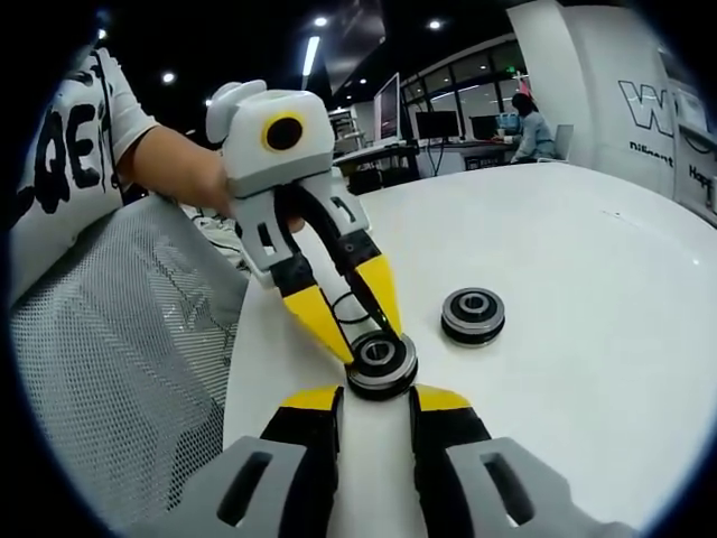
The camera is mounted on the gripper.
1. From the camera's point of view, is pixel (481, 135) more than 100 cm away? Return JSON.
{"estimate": true}
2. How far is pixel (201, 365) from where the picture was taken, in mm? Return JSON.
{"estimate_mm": 166}
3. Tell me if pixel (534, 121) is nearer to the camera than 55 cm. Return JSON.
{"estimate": false}
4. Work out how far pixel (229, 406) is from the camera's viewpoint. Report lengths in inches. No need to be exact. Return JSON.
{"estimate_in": 5}
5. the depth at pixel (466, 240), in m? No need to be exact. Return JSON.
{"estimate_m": 0.26}
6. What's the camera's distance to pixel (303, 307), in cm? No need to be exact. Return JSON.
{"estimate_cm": 12}
